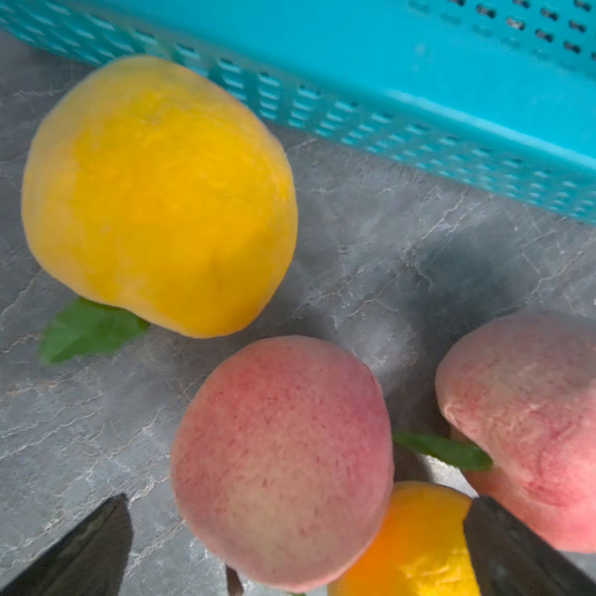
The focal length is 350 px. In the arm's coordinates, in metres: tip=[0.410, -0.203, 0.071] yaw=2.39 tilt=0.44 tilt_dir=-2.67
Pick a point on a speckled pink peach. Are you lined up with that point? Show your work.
Speckled pink peach: at (282, 463)
Where the gripper would land: (296, 511)
Offset right in the picture ≈ -0.004 m
Offset up in the picture ≈ 0.015 m
Picture right, in the arm's axes = (cos(yaw), sin(yaw)) = (cos(2.39), sin(2.39)) = (-0.731, 0.683)
Picture up, in the arm's axes = (-sin(yaw), cos(yaw)) = (-0.683, -0.731)
Move = offset right * picture right + offset up * picture up = -0.004 * (-0.731, 0.683) + 0.015 * (-0.683, -0.731) = (-0.007, -0.014) m
New position = tip + move = (0.410, -0.203) + (-0.007, -0.014) = (0.403, -0.217) m
Length of the move = sqrt((-0.007)^2 + (-0.014)^2) = 0.016 m
Lined up (within 0.02 m)? 0.016 < 0.02, so yes
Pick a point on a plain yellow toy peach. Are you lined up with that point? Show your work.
Plain yellow toy peach: at (157, 193)
Where the gripper would land: (296, 511)
Offset right in the picture ≈ -0.033 m
Offset up in the picture ≈ 0.078 m
Picture right, in the arm's axes = (cos(yaw), sin(yaw)) = (cos(2.39), sin(2.39)) = (-0.731, 0.683)
Picture up, in the arm's axes = (-sin(yaw), cos(yaw)) = (-0.683, -0.731)
Move = offset right * picture right + offset up * picture up = -0.033 * (-0.731, 0.683) + 0.078 * (-0.683, -0.731) = (-0.029, -0.080) m
New position = tip + move = (0.410, -0.203) + (-0.029, -0.080) = (0.381, -0.283) m
Length of the move = sqrt((-0.029)^2 + (-0.080)^2) = 0.085 m
Lined up (within 0.02 m)? 0.085 >= 0.02, so no
